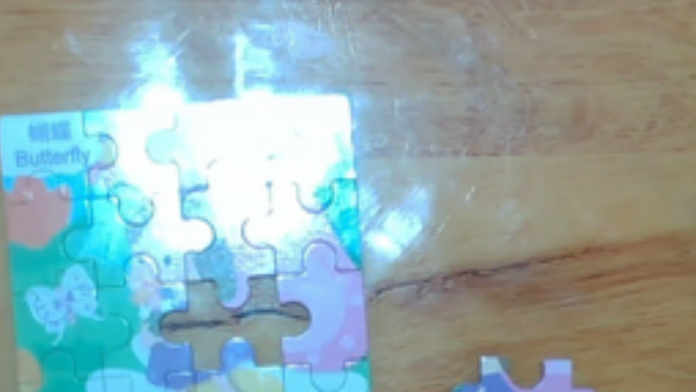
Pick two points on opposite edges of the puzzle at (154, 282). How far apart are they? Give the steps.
Real size ≈ 12.0 cm
Opposite edges: (11, 294), (360, 266)
Apparent size = √((360 - 11)² + (294 - 266)²) = 350 px
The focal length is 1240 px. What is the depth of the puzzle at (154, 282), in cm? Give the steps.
Distance from the camera = focal length · real size / apparent size = 1240 · 12.0 / 350 = 42.5 cm
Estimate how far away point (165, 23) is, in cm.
42.3
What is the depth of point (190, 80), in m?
0.424
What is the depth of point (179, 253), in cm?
42.4
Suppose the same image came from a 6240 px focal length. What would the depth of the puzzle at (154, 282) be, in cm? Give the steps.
Distance from the camera = focal length · real size / apparent size = 6240 · 12.0 / 350 = 213.9 cm
